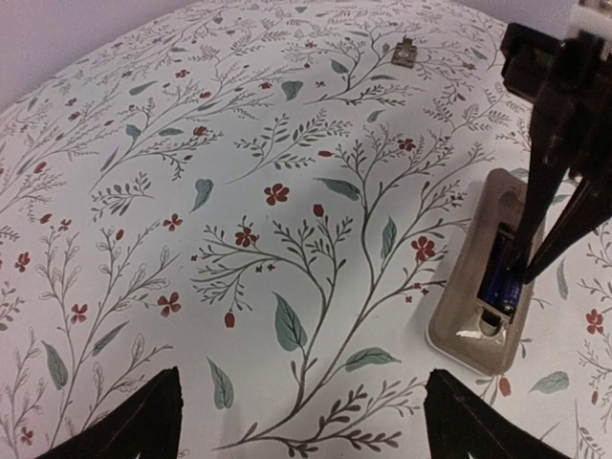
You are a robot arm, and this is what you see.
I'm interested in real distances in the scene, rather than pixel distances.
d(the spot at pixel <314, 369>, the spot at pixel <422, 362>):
5.3 cm
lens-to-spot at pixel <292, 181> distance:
21.0 cm
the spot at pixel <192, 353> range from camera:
14.9 cm
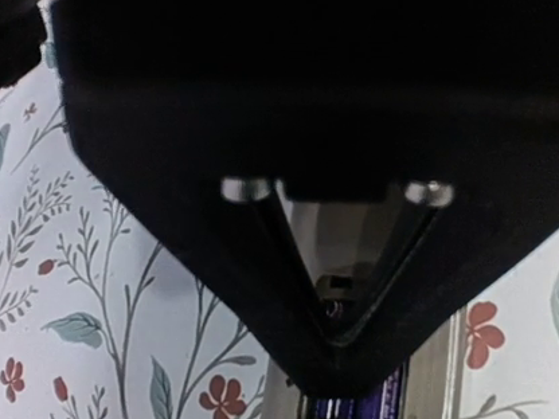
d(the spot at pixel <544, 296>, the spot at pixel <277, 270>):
8.2 cm
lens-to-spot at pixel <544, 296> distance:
10.8 cm
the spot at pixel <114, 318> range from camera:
15.0 cm
